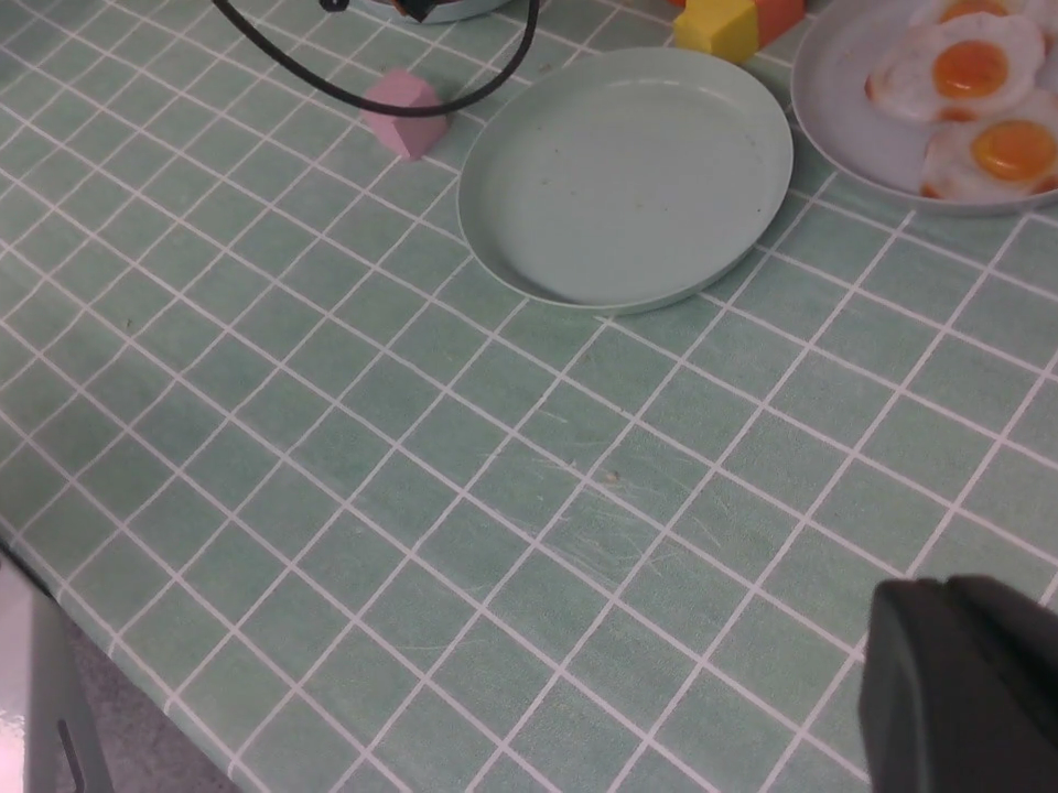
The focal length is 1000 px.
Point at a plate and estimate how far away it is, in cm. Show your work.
Pixel: (629, 166)
Edges: (479, 258), (777, 103)
Span in the image = √((777 − 479)² + (258 − 103)²) = 336 px
Real span ≈ 18.6 cm
Depth = focal length × real span / span in the image = 1000 × 18.6 / 336 = 55.4 cm
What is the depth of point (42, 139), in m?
0.751
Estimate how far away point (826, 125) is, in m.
0.555
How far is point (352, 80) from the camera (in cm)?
68.9
